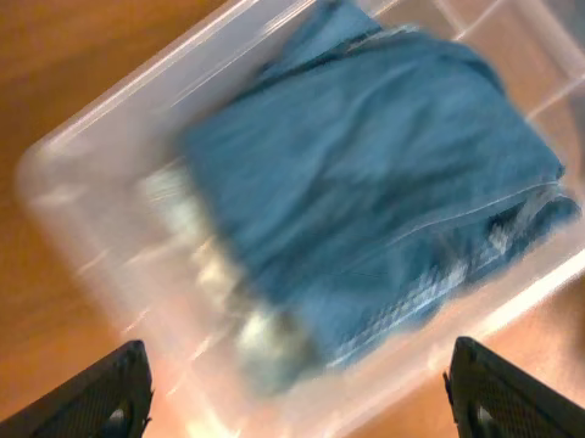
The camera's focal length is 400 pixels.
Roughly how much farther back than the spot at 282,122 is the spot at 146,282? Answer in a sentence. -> The spot at 146,282 is 8.4 cm farther back.
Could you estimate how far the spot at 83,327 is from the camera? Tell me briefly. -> 42.5 cm.
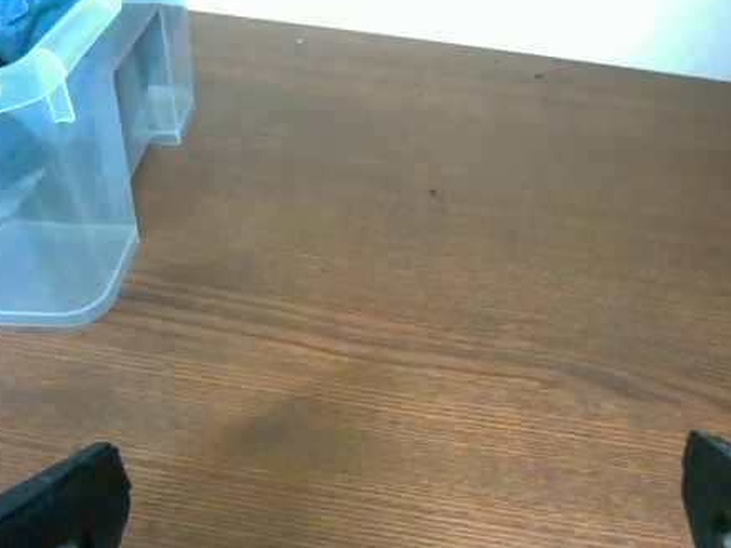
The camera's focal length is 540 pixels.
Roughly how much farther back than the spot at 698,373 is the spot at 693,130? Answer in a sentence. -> The spot at 693,130 is 18.4 cm farther back.
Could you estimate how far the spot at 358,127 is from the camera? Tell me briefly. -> 43.1 cm.
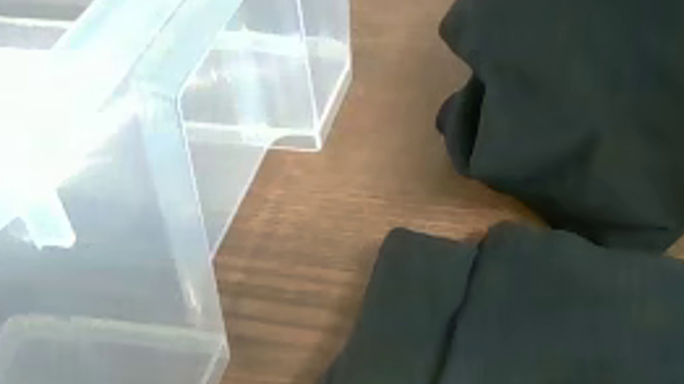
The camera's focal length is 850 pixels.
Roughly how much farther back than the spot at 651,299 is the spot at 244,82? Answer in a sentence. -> The spot at 244,82 is 5.7 cm farther back.
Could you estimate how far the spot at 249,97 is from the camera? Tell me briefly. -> 31.1 cm.
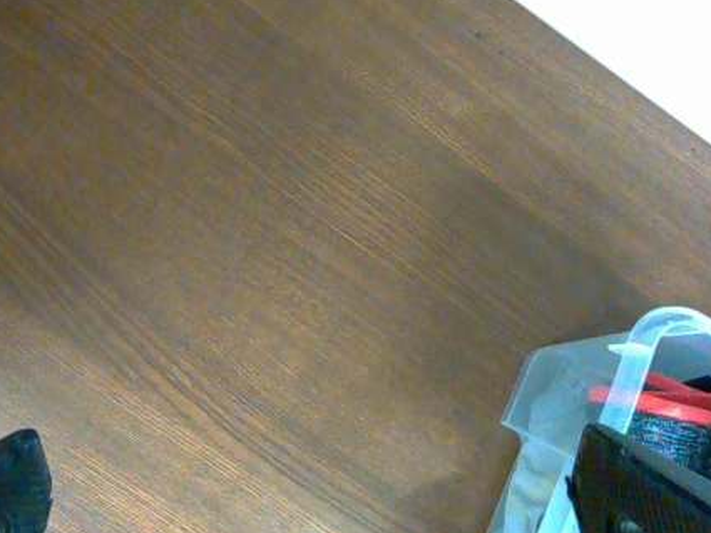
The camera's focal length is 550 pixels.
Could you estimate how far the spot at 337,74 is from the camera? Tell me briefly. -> 41.7 cm.
